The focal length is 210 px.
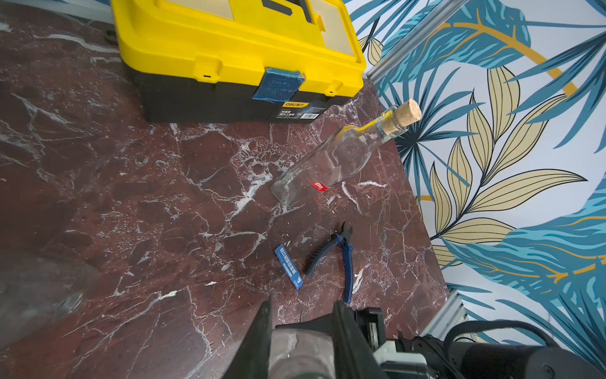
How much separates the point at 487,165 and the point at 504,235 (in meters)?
0.18

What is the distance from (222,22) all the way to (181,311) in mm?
337

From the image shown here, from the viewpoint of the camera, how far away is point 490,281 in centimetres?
60.6

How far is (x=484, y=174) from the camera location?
0.58 metres

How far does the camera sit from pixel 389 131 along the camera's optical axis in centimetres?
23.2

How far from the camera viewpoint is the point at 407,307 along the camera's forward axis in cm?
53.6

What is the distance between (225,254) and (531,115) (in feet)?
2.37

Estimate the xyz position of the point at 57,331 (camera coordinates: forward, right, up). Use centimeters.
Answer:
(22.6, -26.1, -14.2)

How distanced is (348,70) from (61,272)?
1.502ft

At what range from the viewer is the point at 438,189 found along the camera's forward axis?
0.68 meters

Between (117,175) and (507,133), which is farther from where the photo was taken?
(507,133)

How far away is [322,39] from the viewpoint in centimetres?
32.4

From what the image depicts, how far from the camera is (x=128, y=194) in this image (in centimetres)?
29.0

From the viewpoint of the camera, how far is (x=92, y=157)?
0.918 feet

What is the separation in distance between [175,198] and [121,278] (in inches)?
4.42

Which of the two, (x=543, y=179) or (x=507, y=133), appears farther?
(x=507, y=133)

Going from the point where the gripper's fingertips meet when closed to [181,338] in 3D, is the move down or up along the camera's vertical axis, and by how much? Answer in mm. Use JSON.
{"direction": "down", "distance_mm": 134}

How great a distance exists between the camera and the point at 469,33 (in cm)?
56.2

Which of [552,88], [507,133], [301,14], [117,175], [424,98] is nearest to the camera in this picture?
[117,175]

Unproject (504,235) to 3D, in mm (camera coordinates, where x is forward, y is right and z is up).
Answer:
(564, 539, -117)

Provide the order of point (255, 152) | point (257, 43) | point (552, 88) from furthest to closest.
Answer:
point (552, 88)
point (255, 152)
point (257, 43)

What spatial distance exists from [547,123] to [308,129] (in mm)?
538

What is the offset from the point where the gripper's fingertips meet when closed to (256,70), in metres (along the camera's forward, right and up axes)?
(0.174, -0.058, 0.191)

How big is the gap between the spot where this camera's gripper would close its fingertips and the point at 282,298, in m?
0.30

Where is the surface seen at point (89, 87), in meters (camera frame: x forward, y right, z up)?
(0.299, -0.300, 0.134)

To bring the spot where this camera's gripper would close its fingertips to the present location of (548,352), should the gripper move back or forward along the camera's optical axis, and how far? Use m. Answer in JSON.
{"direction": "forward", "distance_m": 0.043}

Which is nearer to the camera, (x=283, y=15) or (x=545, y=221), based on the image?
(x=283, y=15)
